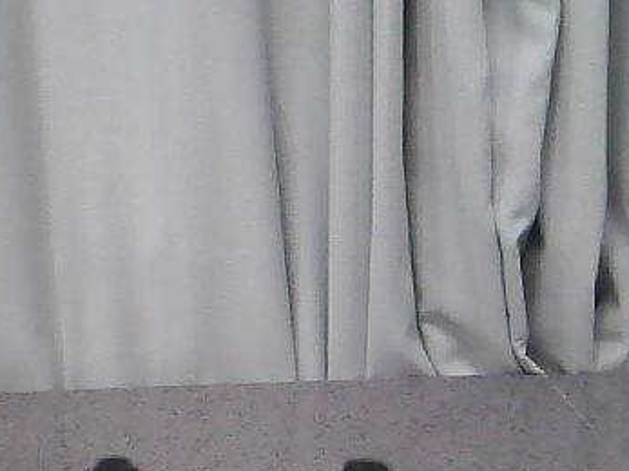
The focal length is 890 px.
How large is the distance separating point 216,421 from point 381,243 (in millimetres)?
189

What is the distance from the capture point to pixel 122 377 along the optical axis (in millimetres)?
740

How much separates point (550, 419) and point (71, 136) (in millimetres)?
431

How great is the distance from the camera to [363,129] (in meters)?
0.683

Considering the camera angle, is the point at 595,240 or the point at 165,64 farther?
the point at 595,240

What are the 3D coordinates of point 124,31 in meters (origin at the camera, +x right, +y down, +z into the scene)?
(-0.144, -0.154, 0.672)

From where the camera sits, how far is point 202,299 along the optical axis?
0.719 m

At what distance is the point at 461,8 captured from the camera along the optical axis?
0.662 m

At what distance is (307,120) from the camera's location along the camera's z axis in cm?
70.7

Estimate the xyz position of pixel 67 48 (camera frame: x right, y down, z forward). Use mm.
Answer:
(-190, -144, 683)

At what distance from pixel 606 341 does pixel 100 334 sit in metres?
0.426

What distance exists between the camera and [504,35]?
685 mm

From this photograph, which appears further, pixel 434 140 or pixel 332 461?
pixel 434 140

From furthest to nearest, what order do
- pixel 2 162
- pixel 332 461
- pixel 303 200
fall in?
pixel 303 200 > pixel 2 162 > pixel 332 461

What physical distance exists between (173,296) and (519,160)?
0.290 meters

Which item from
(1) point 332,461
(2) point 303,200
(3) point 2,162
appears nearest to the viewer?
(1) point 332,461

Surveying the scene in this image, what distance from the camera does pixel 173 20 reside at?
0.650 metres

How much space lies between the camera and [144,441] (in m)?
0.648

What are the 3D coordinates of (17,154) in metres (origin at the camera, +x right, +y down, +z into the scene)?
(-0.229, -0.062, 0.678)

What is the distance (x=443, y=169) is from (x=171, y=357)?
269mm

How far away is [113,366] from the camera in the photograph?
738 millimetres

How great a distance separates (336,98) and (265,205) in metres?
0.101

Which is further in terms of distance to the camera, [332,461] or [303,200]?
[303,200]
